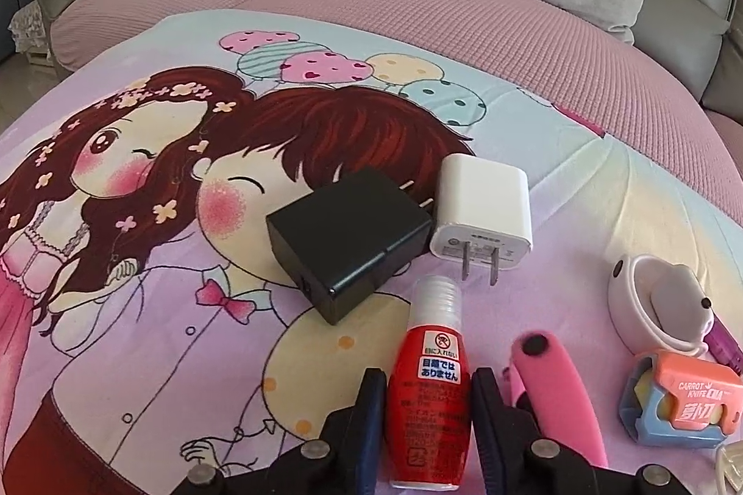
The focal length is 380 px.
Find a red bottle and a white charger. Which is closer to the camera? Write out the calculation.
Red bottle: pixel (427, 402), depth ≈ 10.7 cm
White charger: pixel (481, 215), depth ≈ 14.8 cm
Compare the depths: 10.7 < 14.8
Closer: red bottle
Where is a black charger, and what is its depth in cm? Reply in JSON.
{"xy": [346, 237], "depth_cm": 12.8}
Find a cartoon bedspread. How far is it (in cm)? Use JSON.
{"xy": [126, 333], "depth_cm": 11.3}
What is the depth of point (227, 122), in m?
0.172
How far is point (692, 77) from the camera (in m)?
0.590
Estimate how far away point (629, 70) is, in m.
0.402
